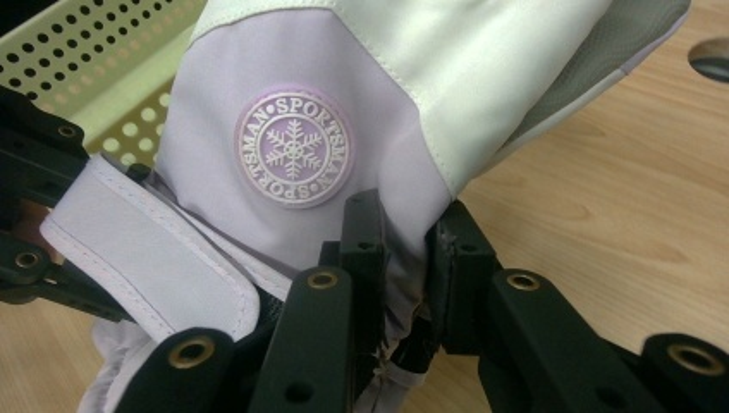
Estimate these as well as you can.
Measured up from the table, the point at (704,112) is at 0cm.
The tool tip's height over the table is 12cm.
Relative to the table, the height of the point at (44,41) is 6cm.
